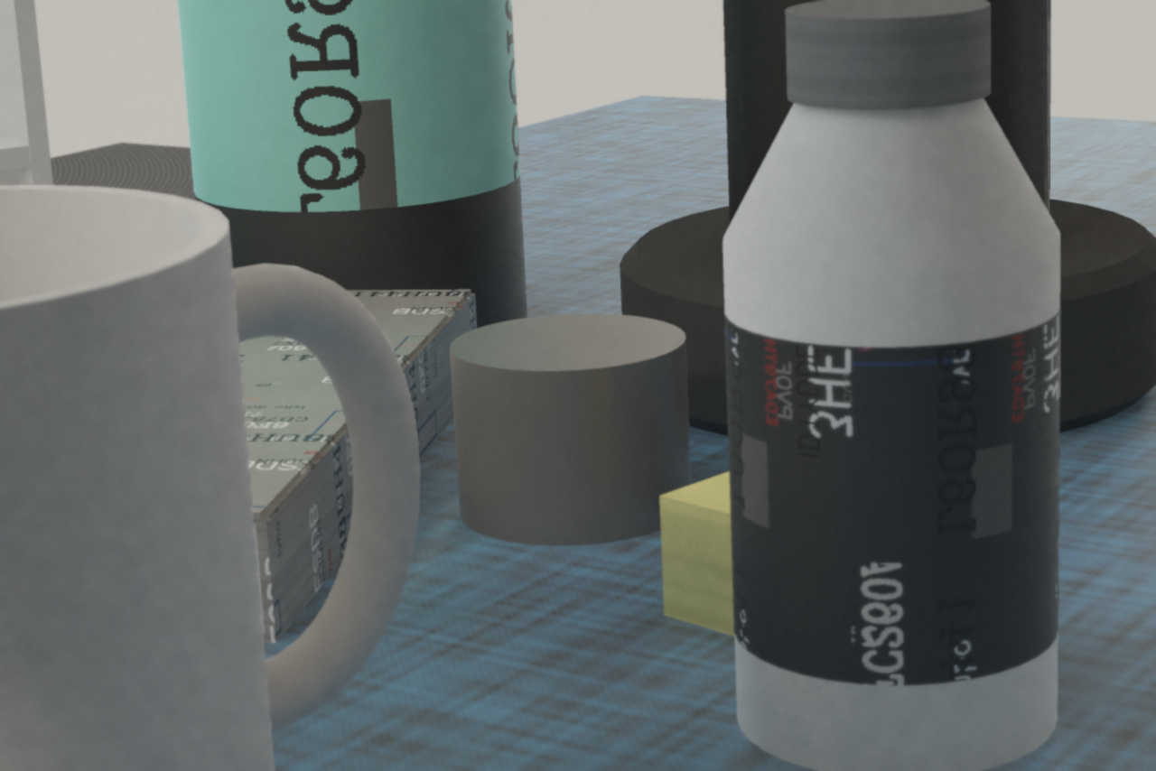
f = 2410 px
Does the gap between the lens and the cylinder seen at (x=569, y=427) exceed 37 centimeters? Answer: Yes
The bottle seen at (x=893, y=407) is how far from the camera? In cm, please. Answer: 34.5
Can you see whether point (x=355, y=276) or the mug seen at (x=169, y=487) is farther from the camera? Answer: point (x=355, y=276)
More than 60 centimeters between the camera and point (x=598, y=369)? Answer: No
